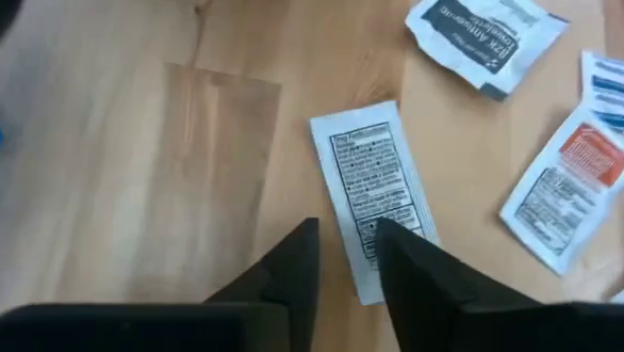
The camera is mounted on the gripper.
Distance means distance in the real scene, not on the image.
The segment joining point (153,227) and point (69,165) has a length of 3.3 cm.
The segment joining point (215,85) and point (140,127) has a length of 2.8 cm.
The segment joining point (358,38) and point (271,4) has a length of 3.5 cm.
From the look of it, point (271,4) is 12.9 cm from the camera.
